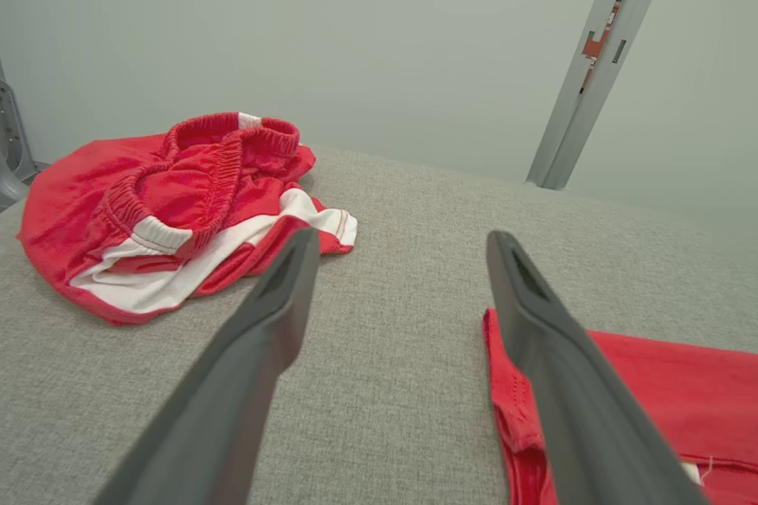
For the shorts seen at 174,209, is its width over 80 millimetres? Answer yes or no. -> Yes.
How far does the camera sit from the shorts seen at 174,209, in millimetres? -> Roughly 240 millimetres from the viewpoint.
